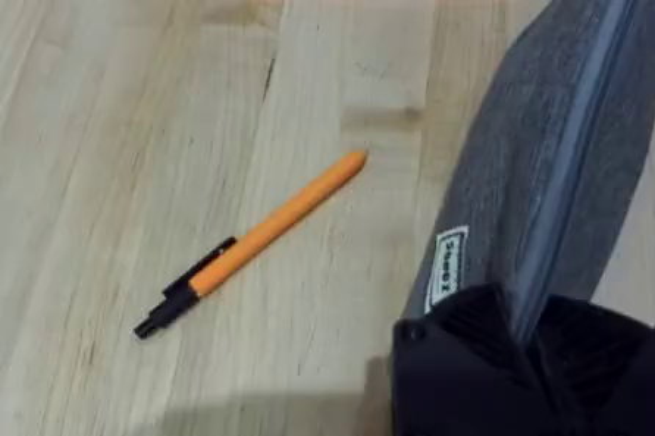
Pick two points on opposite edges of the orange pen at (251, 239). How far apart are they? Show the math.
Actual span ≈ 14.5 cm
Edge pixels: (135, 333), (362, 151)
Apparent span = √((362 − 135)² + (333 − 151)²) = 291 px
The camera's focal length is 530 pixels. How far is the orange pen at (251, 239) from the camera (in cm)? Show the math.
Distance = focal length × actual span ÷ apparent span = 530 × 14.5 ÷ 291 = 26.4 cm
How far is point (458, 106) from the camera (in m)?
0.307
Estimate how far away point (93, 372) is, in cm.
25.2
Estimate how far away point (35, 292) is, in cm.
26.3
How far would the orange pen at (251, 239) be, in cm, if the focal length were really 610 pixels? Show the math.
Distance = focal length × actual span ÷ apparent span = 610 × 14.5 ÷ 291 = 30.4 cm
